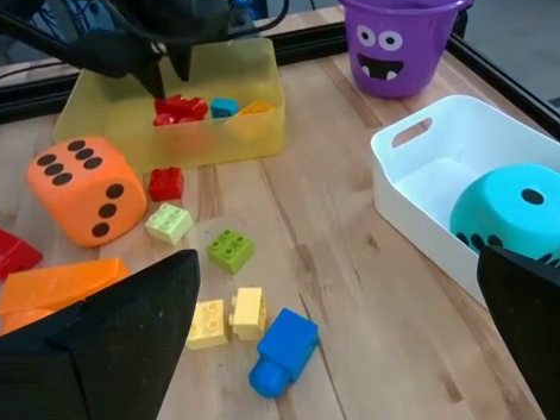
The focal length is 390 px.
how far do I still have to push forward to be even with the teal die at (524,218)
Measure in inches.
6.5
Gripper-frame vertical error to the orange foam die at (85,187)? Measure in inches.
down 2.0
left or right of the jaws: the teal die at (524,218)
right
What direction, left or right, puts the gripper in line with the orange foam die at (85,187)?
left
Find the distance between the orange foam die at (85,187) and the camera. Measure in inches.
13.4
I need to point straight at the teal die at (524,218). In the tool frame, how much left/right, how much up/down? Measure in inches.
right 5.7; down 2.1
